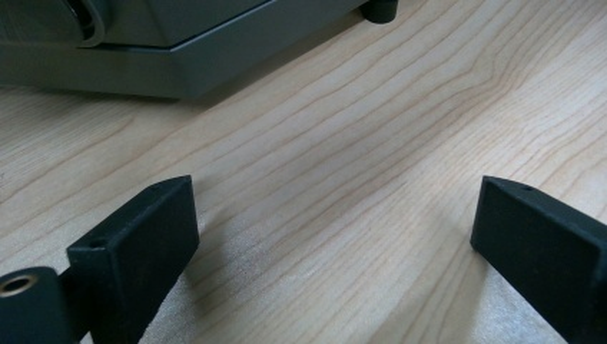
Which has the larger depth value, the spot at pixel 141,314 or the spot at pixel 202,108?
the spot at pixel 202,108

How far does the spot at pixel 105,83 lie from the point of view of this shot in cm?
14.6 cm

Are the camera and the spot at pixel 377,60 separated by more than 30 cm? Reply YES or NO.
NO

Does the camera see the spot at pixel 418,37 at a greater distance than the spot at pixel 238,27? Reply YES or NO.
YES

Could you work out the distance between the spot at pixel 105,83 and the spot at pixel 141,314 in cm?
12.1 cm

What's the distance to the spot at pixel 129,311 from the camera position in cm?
6.6 cm

